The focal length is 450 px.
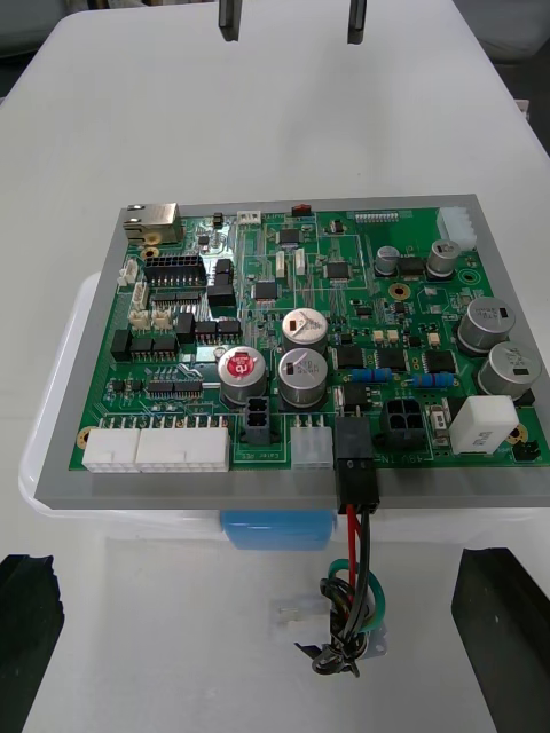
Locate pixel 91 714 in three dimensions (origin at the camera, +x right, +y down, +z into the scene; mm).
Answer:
(-99, 193, 245)

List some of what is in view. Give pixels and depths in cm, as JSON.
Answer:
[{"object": "harness", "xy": [364, 546], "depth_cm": 14.2}]

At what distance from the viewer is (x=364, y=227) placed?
0.739 ft

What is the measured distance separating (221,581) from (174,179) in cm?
43.2

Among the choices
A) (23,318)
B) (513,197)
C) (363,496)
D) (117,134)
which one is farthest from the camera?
(117,134)

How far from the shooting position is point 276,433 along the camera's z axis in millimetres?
164

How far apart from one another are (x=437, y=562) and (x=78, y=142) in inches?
24.54

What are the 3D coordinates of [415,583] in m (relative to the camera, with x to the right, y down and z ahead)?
(0.088, 0.134, 0.273)

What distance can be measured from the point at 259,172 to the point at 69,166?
9.39 inches

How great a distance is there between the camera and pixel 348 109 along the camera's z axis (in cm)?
58.8

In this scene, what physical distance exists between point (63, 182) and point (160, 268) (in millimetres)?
418

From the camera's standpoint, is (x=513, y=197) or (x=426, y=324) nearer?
(x=426, y=324)

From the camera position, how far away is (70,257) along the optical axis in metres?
0.456

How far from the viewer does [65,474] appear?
16.1 centimetres

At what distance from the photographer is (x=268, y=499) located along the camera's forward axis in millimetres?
153

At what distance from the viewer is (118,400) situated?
177mm

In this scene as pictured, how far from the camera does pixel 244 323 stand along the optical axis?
19.6 cm

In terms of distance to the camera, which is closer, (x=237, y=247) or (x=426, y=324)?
(x=426, y=324)
